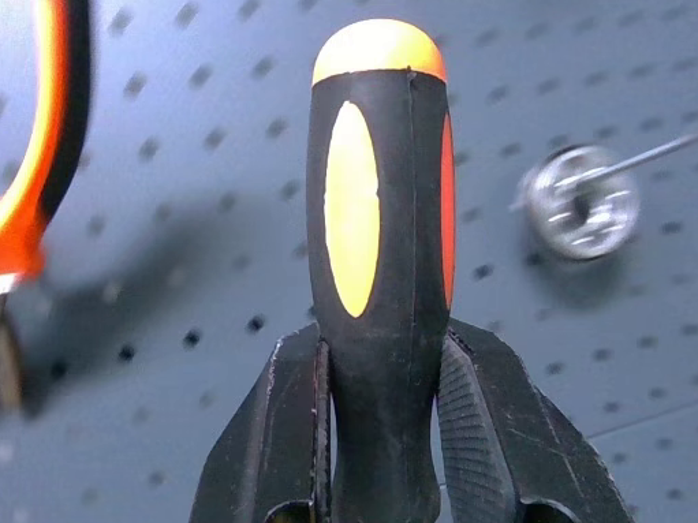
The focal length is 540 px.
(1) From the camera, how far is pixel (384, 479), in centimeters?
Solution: Approximately 9.0 cm.
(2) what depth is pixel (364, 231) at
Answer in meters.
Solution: 0.085 m.
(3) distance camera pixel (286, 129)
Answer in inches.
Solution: Looks like 8.5 in.
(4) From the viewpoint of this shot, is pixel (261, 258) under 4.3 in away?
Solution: No
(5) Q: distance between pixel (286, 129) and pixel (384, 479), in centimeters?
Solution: About 15.8 cm, straight-line.
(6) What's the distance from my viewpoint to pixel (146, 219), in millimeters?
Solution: Somewhere near 202 mm.
